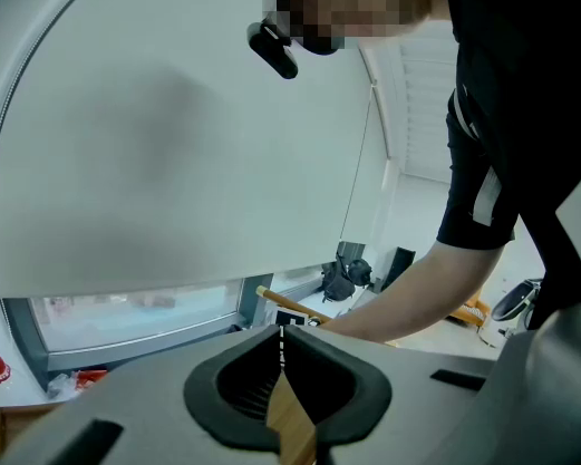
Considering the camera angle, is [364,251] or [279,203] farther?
[364,251]

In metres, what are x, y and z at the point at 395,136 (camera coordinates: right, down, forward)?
(1.660, -1.530, 2.273)

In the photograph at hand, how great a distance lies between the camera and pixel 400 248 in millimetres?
3066

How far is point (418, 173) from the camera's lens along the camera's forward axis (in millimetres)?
3066

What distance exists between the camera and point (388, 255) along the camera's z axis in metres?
3.221

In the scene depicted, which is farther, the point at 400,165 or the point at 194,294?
the point at 400,165

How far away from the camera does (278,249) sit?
732mm

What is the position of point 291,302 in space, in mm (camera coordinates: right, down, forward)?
(4, 194, 441)

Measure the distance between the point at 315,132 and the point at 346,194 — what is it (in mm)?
623

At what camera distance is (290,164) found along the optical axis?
2.187ft

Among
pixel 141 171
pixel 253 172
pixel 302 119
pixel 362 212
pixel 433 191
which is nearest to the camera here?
pixel 141 171

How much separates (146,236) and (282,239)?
522 mm

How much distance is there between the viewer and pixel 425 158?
2.599 m

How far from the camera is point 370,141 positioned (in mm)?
1582

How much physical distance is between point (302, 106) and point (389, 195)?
2.815 meters

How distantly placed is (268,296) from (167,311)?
24.75 inches

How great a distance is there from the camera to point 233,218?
50.6 centimetres

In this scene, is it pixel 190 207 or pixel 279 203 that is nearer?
pixel 190 207

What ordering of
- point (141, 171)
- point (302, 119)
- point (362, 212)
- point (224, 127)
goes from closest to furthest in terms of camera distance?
1. point (141, 171)
2. point (224, 127)
3. point (302, 119)
4. point (362, 212)

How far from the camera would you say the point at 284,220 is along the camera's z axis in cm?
72.2

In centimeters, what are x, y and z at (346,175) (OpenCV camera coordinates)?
(40.7, -41.7, 118.2)

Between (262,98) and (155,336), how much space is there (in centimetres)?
97.2

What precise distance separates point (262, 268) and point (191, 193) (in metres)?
0.408
